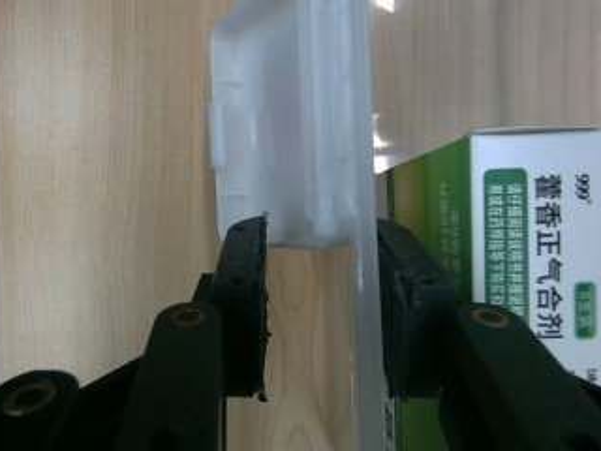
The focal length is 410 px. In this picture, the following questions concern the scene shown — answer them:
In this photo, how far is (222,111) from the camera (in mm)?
118

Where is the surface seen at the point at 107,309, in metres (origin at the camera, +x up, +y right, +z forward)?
(-0.037, -0.085, 0.175)

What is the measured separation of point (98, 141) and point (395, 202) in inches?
5.15

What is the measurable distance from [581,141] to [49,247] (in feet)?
0.62

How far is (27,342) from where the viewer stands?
6.81 inches

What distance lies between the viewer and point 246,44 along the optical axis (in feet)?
0.38

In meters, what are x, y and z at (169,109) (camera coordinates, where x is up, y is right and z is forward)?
(0.050, -0.057, 0.174)

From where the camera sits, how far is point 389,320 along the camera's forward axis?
8.4cm

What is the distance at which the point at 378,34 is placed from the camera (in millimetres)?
178

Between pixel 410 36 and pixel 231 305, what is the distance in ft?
0.51

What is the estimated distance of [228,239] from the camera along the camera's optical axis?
9.2 centimetres

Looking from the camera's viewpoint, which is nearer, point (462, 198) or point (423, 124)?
point (462, 198)

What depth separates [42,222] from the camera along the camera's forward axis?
17.2 cm

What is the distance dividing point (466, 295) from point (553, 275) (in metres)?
0.02

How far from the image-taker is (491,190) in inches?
3.34

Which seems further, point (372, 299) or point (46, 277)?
point (46, 277)

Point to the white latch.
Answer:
(288, 121)
